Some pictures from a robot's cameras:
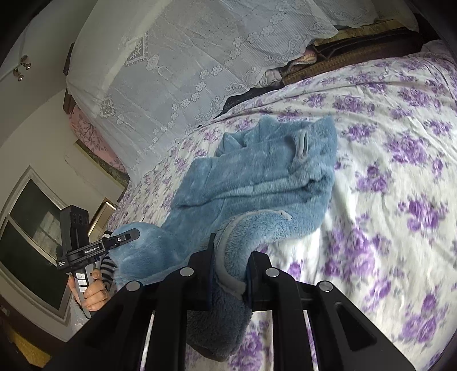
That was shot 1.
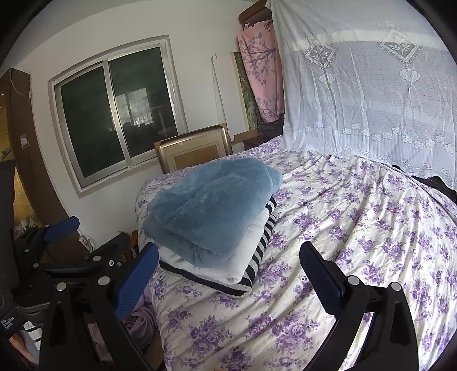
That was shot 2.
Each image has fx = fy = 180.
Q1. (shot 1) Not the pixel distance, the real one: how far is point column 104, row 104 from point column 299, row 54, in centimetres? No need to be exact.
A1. 109 centimeters

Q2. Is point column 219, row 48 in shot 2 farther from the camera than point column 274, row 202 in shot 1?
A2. yes

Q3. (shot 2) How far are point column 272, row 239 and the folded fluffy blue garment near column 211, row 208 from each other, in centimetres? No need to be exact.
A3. 21 centimeters

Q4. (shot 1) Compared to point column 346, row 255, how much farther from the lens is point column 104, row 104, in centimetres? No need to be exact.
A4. 65 centimeters

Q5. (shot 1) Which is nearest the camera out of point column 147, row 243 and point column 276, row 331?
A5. point column 276, row 331

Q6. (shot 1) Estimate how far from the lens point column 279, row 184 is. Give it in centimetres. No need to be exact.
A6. 23 centimeters

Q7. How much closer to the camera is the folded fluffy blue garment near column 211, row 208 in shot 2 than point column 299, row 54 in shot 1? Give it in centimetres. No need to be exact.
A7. 18 centimeters

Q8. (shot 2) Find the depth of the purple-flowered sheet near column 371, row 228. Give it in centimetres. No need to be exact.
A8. 33 centimeters

